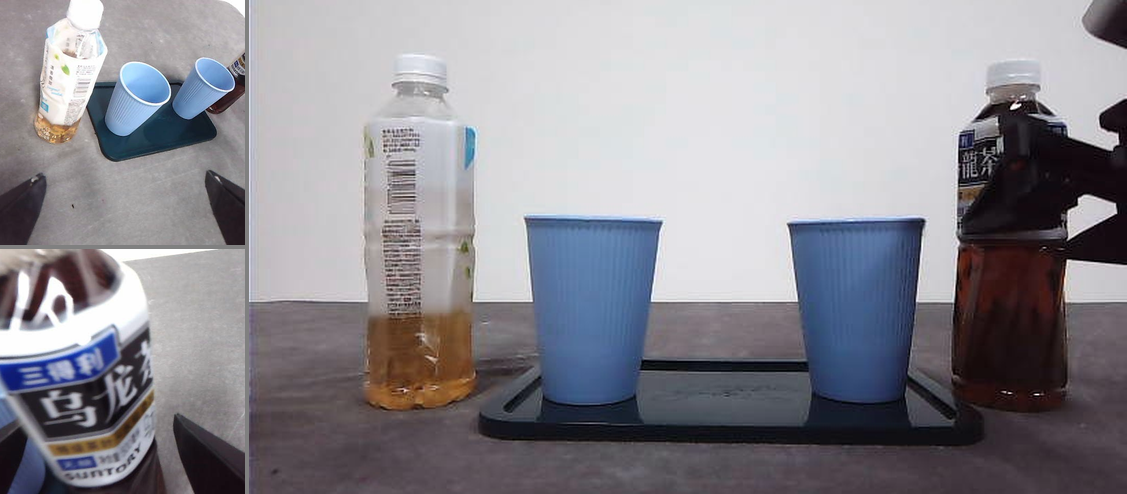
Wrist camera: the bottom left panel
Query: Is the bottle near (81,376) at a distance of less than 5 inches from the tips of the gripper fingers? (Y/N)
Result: Y
